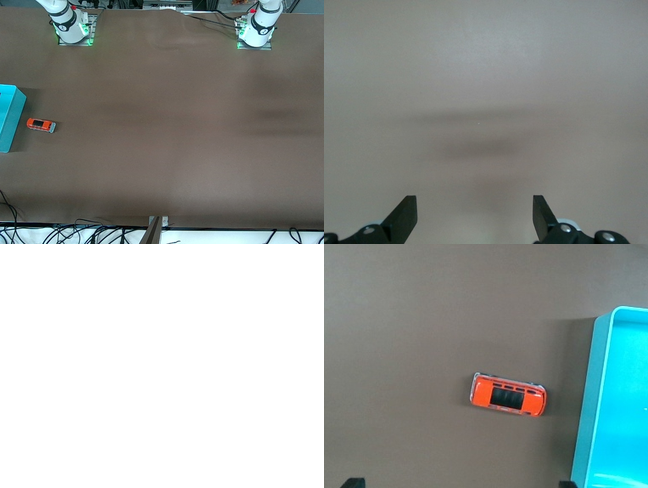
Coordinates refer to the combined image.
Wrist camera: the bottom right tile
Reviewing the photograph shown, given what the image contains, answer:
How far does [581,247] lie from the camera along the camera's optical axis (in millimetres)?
541

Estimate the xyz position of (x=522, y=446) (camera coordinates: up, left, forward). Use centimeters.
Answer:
(-14.2, -6.3, 57.7)

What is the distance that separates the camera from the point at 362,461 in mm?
579

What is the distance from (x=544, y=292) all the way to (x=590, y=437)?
0.797 ft

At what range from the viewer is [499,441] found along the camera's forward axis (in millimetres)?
576

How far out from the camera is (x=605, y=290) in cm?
54.8

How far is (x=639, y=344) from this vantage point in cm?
55.7

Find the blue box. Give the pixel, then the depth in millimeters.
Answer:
[584, 416], 543 millimeters

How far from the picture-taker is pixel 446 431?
574 mm

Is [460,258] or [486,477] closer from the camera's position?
[460,258]

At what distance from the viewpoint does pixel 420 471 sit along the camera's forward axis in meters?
0.582

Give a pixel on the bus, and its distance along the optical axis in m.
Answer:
[507, 393], 0.511 m

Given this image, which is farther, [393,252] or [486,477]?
[486,477]

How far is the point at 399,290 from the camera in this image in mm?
548

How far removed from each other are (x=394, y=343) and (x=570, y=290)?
1.014 ft

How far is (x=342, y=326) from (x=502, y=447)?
34.5 cm

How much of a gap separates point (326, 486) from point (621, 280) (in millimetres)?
626

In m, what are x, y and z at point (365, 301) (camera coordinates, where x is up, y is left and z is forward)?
(0.108, 0.203, 0.550)
